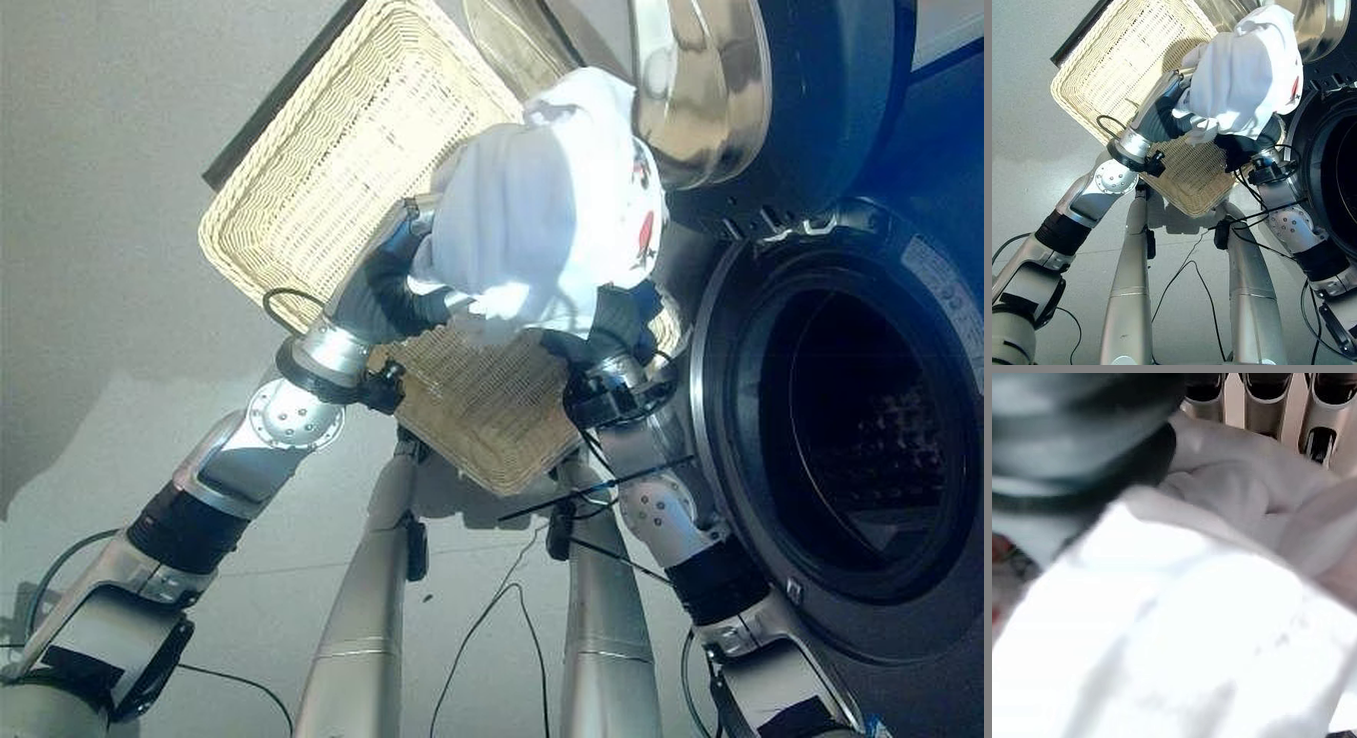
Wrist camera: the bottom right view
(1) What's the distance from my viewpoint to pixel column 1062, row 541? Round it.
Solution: Around 7 centimetres.
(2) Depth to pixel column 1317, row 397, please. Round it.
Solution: Around 10 centimetres.
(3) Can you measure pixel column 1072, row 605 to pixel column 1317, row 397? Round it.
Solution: Around 9 centimetres.
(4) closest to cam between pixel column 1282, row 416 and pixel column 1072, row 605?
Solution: Pixel column 1072, row 605.
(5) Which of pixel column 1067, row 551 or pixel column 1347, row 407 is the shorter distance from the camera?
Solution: Pixel column 1067, row 551.
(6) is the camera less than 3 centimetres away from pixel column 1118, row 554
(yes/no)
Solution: No.
